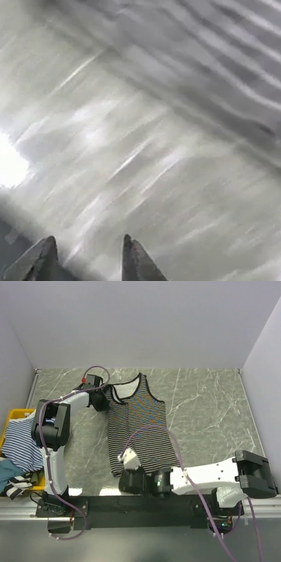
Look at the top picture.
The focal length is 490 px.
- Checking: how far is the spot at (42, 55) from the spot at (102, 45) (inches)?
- approx. 1.0 inches
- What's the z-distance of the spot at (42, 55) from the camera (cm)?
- approx. 20.8 centimetres
